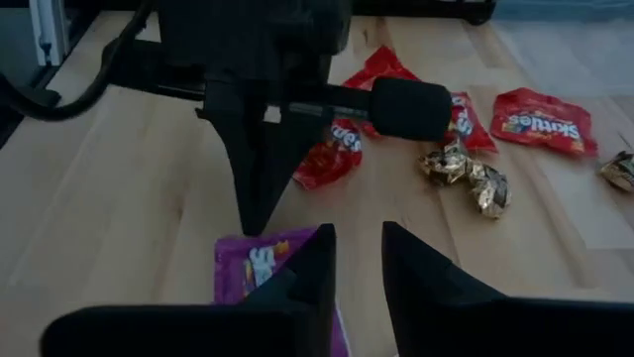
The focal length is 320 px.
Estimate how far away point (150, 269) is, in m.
0.197
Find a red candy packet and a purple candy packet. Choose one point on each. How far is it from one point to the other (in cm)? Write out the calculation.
Red candy packet: at (536, 119), depth ~ 27.8 cm
Purple candy packet: at (250, 257), depth ~ 19.6 cm
Offset in the image plane ~ 25.2 cm
Depth offset = 27.8 - 19.6 = 8.2 cm
Total distance = sqrt(offset in the image plane**2 + depth offset**2) = sqrt(25.2**2 + 8.2**2) = 26.5 cm
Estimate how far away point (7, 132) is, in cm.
25.6
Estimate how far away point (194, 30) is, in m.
0.114
